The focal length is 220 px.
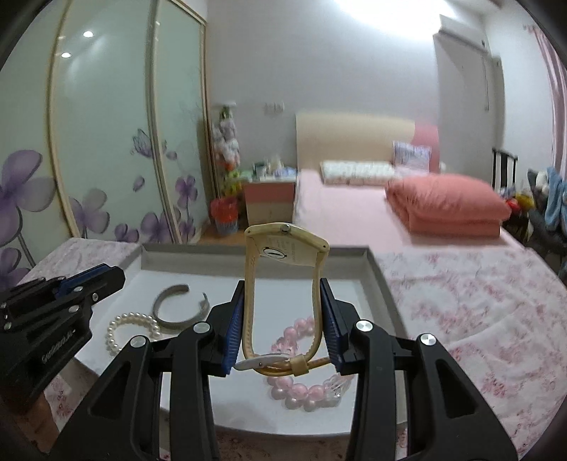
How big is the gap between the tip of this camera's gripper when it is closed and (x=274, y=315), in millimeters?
91

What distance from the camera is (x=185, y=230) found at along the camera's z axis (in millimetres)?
1667

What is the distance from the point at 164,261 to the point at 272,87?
1989mm

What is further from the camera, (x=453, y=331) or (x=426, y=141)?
(x=426, y=141)

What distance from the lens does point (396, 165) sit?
5.749 ft

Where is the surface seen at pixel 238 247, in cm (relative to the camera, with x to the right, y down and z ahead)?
(-5.6, 2.2, 27.1)

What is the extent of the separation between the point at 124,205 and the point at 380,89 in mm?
2248

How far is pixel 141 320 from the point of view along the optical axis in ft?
0.613

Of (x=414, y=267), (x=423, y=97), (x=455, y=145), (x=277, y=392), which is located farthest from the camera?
(x=455, y=145)

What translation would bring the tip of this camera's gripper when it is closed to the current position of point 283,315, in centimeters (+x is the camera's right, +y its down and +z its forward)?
(-0.1, 4.8, 7.6)

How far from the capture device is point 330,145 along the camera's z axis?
6.049 ft

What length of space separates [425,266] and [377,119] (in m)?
1.905

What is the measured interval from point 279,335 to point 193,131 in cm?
194.9

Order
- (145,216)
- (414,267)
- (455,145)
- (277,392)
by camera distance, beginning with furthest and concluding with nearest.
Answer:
(455,145)
(145,216)
(414,267)
(277,392)

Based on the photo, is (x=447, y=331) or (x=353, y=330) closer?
(x=353, y=330)

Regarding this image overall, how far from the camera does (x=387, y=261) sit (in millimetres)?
277

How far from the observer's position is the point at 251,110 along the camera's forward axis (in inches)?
72.05

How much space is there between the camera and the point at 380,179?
1521mm

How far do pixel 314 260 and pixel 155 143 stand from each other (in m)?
1.507

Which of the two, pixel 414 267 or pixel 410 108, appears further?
pixel 410 108

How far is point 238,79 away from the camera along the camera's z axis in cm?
169.8

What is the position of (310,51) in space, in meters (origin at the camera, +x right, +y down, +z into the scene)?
(0.251, -1.660, 1.516)

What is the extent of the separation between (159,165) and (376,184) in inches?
61.91

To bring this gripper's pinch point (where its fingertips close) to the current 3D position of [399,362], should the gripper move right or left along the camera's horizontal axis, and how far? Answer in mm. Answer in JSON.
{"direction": "right", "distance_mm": 40}

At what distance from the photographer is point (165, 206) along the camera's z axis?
140.3cm

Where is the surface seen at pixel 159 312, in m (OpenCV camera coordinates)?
(-0.138, 0.092, 0.204)

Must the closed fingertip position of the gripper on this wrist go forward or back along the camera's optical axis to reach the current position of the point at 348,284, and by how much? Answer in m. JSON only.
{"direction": "forward", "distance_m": 0.110}
